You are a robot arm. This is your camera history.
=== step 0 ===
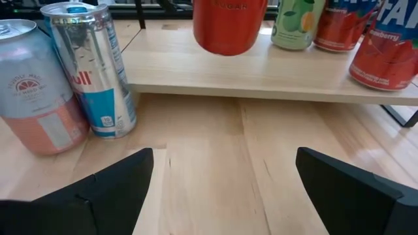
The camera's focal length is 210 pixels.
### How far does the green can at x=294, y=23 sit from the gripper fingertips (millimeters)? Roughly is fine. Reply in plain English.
That's about 282 mm.

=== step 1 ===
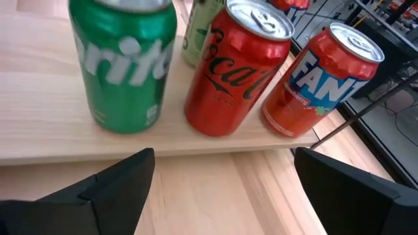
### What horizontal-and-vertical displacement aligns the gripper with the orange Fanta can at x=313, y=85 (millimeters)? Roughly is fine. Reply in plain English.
That's 89 mm right and 16 mm up.

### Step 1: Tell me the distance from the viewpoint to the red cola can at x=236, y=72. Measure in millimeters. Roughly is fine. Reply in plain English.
157 mm, roughly.

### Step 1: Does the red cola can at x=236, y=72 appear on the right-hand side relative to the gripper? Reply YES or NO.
YES.

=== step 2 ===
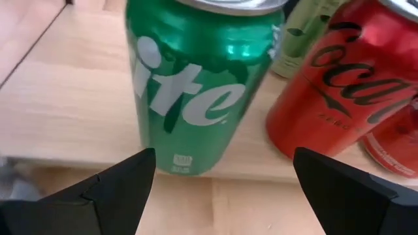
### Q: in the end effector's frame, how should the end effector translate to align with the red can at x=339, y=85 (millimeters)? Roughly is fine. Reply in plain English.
I'd say 63 mm right and 32 mm up.

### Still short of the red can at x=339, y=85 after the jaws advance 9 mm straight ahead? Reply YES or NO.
YES.

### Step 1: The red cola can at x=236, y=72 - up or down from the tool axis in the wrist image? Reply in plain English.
It has to go up to point at the red cola can at x=236, y=72.

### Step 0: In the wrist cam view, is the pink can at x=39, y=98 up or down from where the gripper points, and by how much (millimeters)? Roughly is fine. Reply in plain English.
A correction of 9 mm up.

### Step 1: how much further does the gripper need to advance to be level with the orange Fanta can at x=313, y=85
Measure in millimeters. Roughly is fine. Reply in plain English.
About 102 mm.

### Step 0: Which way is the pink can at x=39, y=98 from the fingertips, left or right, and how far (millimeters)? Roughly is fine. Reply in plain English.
Should be 157 mm left.

